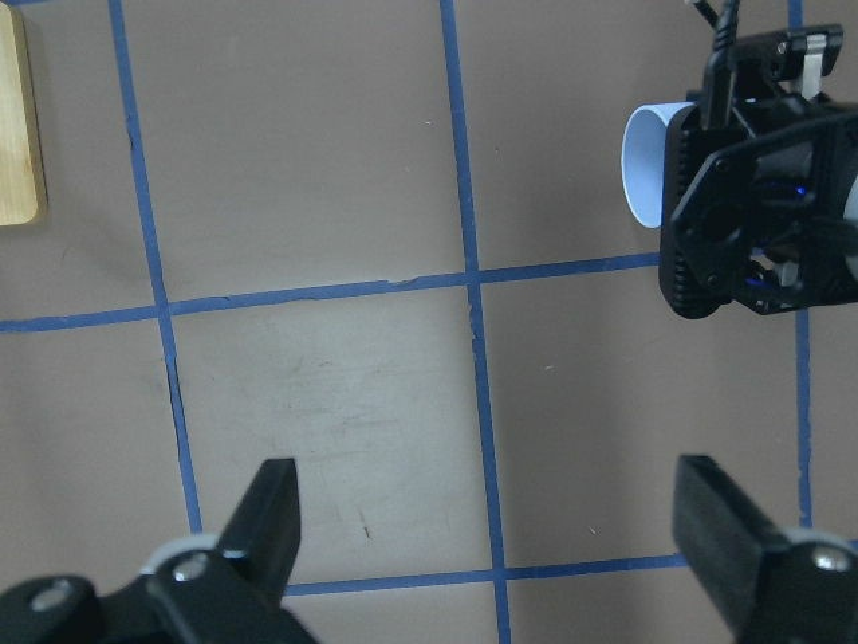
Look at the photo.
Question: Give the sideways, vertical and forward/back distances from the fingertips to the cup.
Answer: 117 millimetres right, 103 millimetres up, 282 millimetres forward

